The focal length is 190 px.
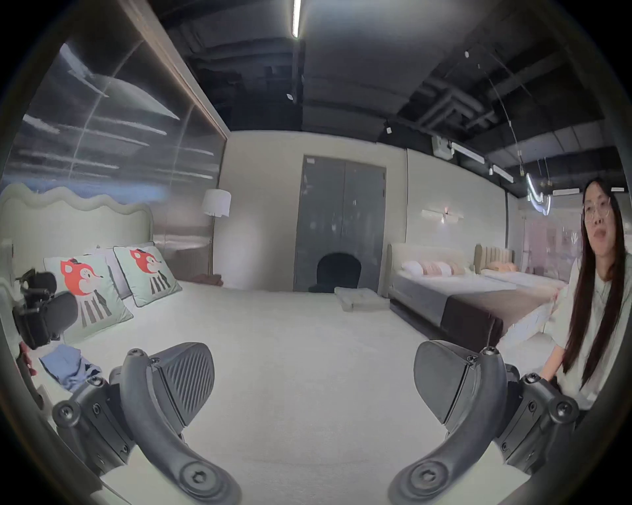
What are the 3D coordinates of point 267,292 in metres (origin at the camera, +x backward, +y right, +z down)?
(-1.321, -0.357, 0.285)

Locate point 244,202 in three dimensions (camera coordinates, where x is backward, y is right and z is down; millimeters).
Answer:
(-2783, -1143, -812)

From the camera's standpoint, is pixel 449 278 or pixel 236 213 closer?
pixel 449 278

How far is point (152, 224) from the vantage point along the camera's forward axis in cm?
126.4

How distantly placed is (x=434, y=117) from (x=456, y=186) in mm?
1497

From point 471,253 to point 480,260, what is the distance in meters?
0.27

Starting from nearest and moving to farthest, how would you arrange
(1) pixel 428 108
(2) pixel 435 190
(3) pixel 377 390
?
(3) pixel 377 390, (1) pixel 428 108, (2) pixel 435 190

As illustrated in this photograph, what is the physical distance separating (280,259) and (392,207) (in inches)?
81.74

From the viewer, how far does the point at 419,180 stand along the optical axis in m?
2.99

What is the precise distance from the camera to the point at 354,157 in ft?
9.44

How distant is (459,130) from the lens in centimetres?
275.9

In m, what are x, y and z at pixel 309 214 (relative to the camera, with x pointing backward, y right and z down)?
(-2.898, -0.095, -0.618)

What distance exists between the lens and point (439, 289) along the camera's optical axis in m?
1.73

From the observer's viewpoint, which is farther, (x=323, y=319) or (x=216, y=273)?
(x=216, y=273)

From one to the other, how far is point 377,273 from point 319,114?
8.929ft

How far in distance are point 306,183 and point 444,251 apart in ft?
9.00

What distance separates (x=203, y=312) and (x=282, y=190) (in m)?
2.38

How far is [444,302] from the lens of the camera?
1.58 metres

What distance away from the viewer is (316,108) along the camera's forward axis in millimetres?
2104

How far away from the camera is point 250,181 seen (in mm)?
2767

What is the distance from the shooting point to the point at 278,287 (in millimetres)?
2940

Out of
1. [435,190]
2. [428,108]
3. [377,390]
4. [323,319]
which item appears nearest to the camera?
[377,390]

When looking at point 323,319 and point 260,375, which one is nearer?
point 260,375
